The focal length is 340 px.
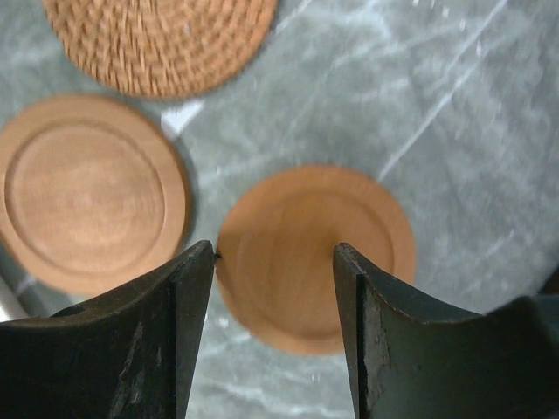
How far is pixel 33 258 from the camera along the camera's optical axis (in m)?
0.15

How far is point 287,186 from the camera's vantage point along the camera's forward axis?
0.489 ft

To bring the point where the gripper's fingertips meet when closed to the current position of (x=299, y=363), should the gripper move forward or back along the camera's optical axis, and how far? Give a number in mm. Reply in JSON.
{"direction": "forward", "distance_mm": 21}

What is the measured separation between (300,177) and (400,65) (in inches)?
2.49

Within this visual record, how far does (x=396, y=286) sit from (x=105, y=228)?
0.13 meters

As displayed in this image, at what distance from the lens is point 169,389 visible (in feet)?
0.31

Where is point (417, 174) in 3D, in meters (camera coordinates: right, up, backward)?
(0.059, 0.015, -0.153)

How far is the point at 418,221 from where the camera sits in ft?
0.51

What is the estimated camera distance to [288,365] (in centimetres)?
17.1

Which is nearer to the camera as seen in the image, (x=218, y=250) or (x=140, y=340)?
(x=140, y=340)

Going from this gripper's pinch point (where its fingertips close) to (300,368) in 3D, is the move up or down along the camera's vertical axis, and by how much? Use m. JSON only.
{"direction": "down", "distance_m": 0.064}

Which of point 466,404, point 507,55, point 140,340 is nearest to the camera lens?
point 466,404

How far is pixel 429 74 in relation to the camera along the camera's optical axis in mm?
144

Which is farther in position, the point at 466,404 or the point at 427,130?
the point at 427,130

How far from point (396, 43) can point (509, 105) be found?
0.06 meters

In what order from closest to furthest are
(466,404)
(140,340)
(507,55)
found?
(466,404), (140,340), (507,55)

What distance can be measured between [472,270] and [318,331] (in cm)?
7.9

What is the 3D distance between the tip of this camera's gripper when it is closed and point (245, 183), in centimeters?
3.1

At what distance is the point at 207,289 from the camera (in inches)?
5.45

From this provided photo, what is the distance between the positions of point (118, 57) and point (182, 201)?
64 millimetres

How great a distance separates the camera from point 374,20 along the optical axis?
140mm

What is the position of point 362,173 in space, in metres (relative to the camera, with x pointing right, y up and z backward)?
(0.034, 0.015, -0.152)

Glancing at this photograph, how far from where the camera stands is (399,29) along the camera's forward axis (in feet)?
0.46

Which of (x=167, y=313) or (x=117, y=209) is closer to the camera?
(x=167, y=313)

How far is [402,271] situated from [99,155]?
0.14 metres

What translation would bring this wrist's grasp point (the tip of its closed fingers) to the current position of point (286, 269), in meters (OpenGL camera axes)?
(0.003, -0.011, -0.006)

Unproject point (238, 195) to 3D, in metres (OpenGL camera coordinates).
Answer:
(-0.021, 0.005, -0.155)
